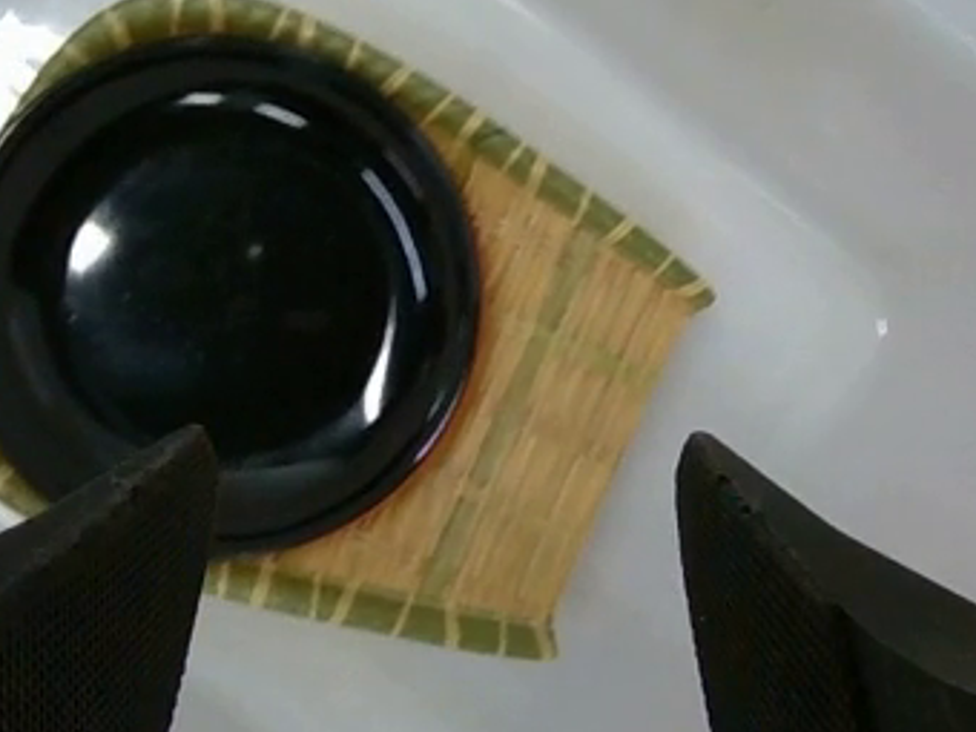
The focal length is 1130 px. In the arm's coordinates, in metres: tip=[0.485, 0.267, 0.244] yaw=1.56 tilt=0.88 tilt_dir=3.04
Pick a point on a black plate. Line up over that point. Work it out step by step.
Black plate: at (210, 233)
Going straight down, the gripper lands at: (406, 376)
Error right in the image ≈ -0.057 m
Error up in the image ≈ 0.042 m
Image right, in the arm's axes = (cos(yaw), sin(yaw)) = (cos(1.56), sin(1.56)) = (0.011, 1.000)
Image up, in the arm's axes = (-sin(yaw), cos(yaw)) = (-1.000, 0.011)
Move = error right · image right + error up · image up = -0.057 · (0.011, 1.000) + 0.042 · (-1.000, 0.011) = (-0.043, -0.057) m
Goal = tip + move = (0.485, 0.267) + (-0.043, -0.057) = (0.442, 0.210) m
Distance to move = √((-0.043)² + (-0.057)²) = 0.071 m
Lined up already (within 0.02 m)? 0.071 ≥ 0.02, so no
